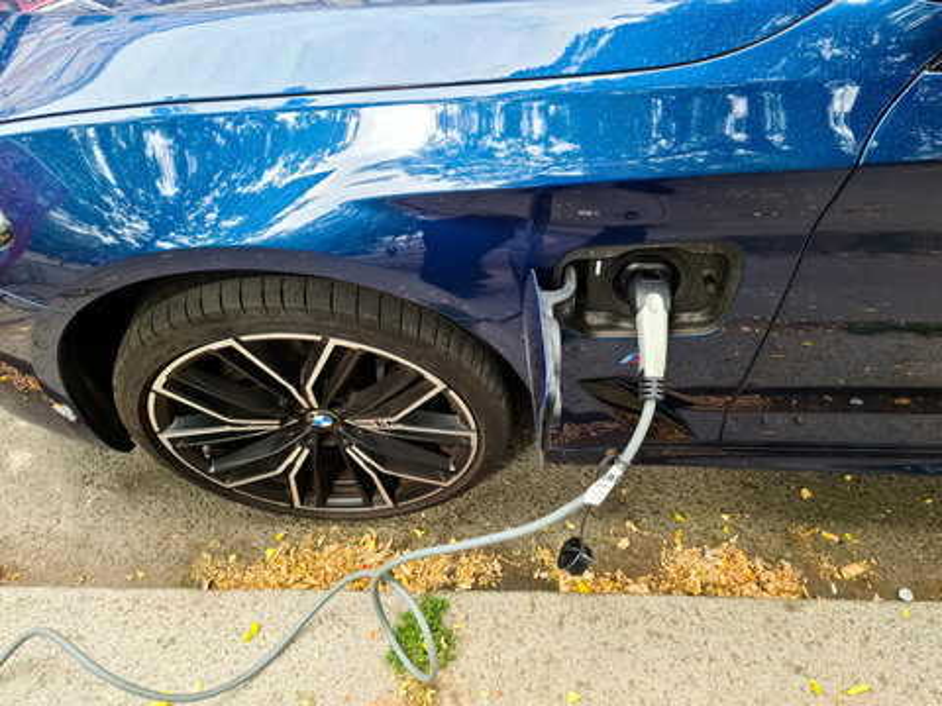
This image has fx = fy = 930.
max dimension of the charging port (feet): 1
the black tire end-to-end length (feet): 2
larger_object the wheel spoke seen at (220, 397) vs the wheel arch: wheel arch
